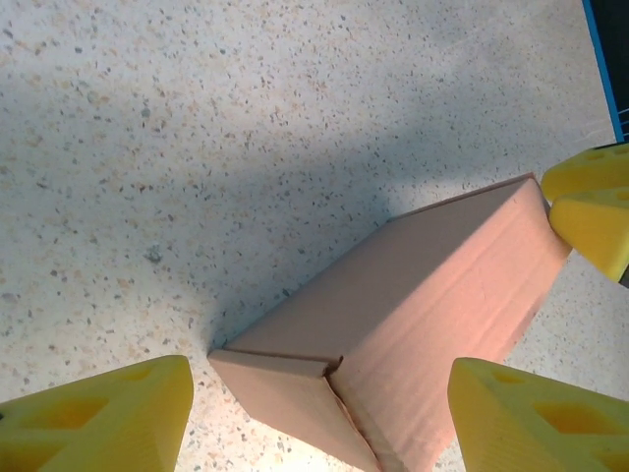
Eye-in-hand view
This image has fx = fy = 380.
sensor-to-box seen at column 413, row 305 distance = 13.0 centimeters
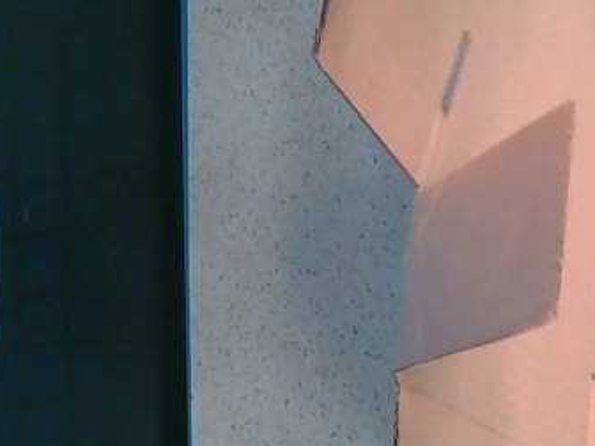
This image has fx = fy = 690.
sensor-to-point at column 307, row 144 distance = 48.3 centimeters
